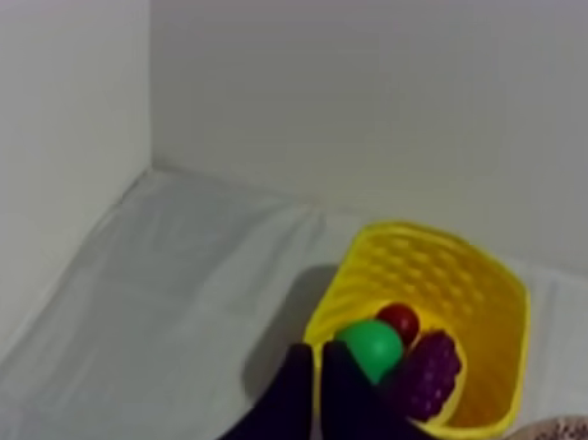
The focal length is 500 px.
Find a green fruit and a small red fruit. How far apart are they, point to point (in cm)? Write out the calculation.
Green fruit: pixel (370, 347), depth ≈ 44.8 cm
Small red fruit: pixel (398, 319), depth ≈ 50.5 cm
Gap across the image ≈ 4.0 cm
Depth gap = 50.5 − 44.8 = 5.7 cm
Total distance = √(gap across the image² + depth gap²) = √(4.0² + 5.7²) = 7.0 cm
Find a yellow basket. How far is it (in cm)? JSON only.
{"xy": [477, 287], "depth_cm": 52.0}
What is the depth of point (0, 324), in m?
0.449
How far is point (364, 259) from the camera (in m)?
0.512
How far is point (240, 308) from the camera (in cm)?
55.0
